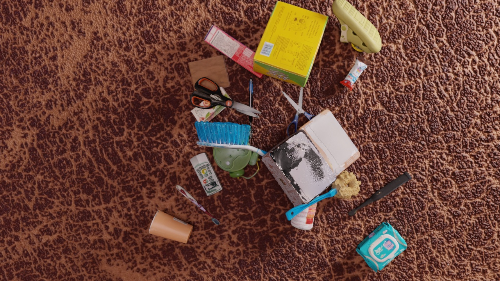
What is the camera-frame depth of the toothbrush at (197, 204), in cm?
115.1
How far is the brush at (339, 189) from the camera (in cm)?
104.2
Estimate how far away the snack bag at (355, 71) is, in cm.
105.3
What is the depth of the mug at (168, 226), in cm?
114.2
